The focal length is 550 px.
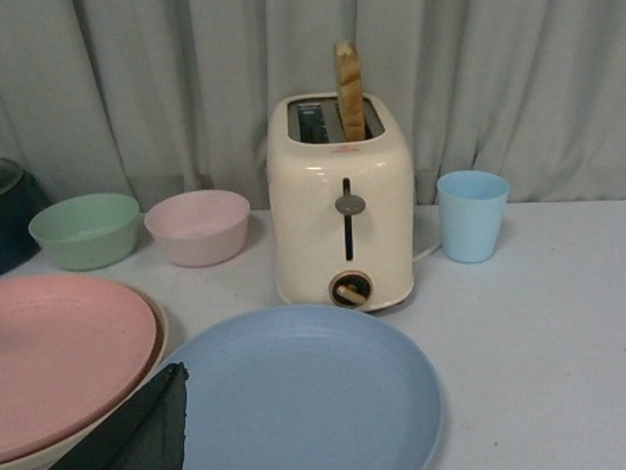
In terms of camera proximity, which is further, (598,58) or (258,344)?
(598,58)

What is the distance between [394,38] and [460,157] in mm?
172

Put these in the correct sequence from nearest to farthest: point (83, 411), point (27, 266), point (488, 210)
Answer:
1. point (83, 411)
2. point (488, 210)
3. point (27, 266)

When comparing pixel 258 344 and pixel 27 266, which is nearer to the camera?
pixel 258 344

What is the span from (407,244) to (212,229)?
0.926ft

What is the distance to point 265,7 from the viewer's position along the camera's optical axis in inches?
23.19

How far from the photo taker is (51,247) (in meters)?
0.615

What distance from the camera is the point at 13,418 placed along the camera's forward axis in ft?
1.468

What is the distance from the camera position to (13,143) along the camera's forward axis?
0.690m

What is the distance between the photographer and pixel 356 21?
59.0cm

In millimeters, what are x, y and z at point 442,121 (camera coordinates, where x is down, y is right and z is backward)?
(-136, 155, -655)

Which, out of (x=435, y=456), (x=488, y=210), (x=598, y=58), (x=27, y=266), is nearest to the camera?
(x=435, y=456)

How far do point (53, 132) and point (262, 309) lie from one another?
0.365m

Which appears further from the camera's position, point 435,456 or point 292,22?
point 292,22

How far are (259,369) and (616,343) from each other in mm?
322

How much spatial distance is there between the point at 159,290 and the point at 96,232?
0.163 meters

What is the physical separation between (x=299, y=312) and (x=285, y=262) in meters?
0.048

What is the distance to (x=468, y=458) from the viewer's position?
15.27 inches

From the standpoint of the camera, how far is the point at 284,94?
63.2cm

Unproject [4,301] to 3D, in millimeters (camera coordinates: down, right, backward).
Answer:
(66, -305, -562)

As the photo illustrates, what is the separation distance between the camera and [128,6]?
601 mm

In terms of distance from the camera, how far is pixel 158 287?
1.967 ft

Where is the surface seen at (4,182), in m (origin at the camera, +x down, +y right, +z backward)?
(-0.059, -0.348, -0.642)
